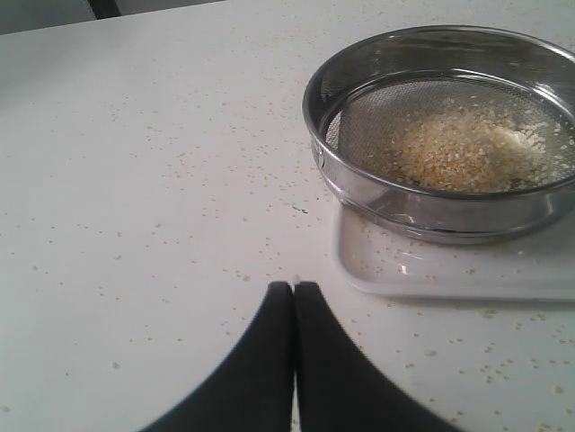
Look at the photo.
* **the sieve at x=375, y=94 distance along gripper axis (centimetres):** 29.2
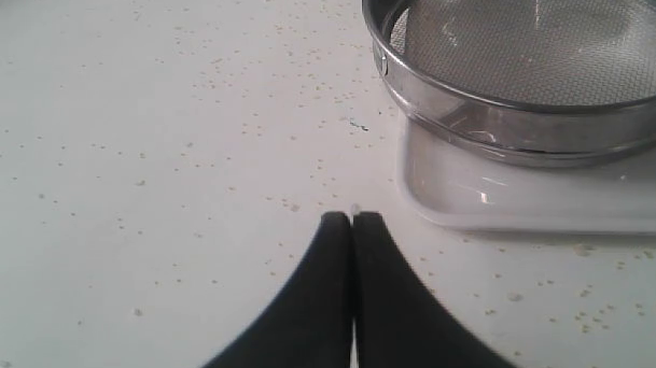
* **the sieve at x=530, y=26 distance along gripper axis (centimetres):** 24.1
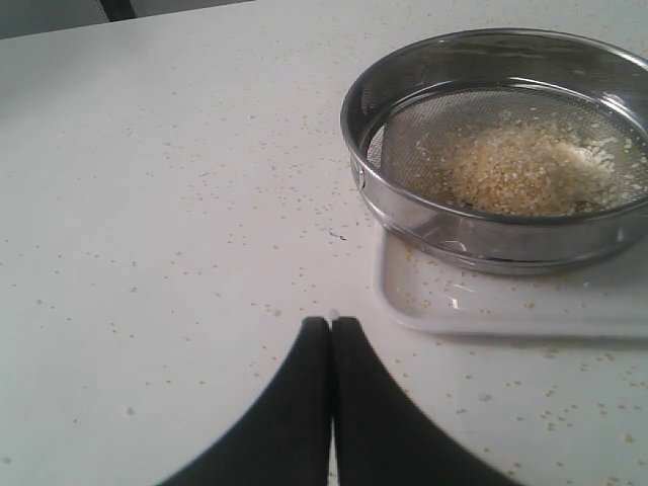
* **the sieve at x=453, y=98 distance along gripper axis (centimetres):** 29.7
